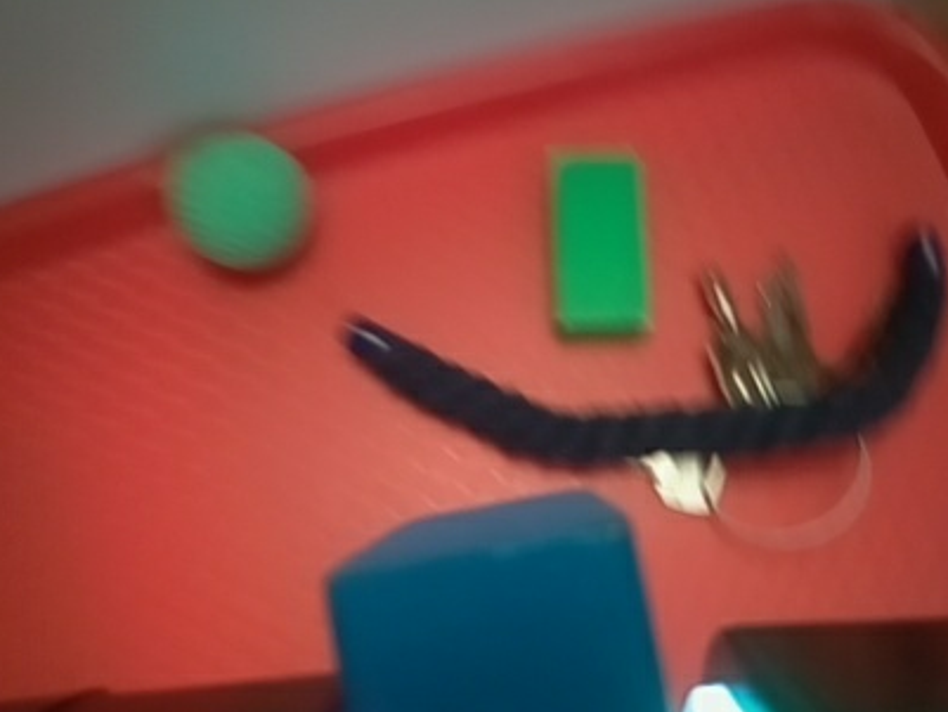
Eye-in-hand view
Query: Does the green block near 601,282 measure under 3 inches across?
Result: Yes.
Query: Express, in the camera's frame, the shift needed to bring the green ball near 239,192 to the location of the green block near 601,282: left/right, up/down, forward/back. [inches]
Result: Right by 4.4 inches; down by 1.0 inches; forward by 0.6 inches.
